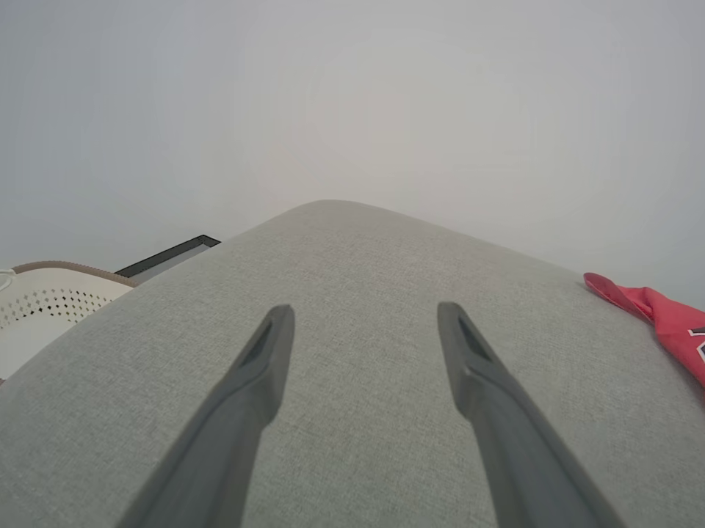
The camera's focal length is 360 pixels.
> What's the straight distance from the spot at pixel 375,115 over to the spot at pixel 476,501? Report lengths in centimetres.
64.7 cm
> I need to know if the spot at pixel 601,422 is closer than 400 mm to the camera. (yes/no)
yes
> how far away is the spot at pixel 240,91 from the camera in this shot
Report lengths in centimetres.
78.8 cm
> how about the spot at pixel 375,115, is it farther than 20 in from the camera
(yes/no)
yes
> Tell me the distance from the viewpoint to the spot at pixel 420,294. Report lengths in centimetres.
34.5 cm
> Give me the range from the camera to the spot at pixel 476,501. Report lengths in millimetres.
203 mm
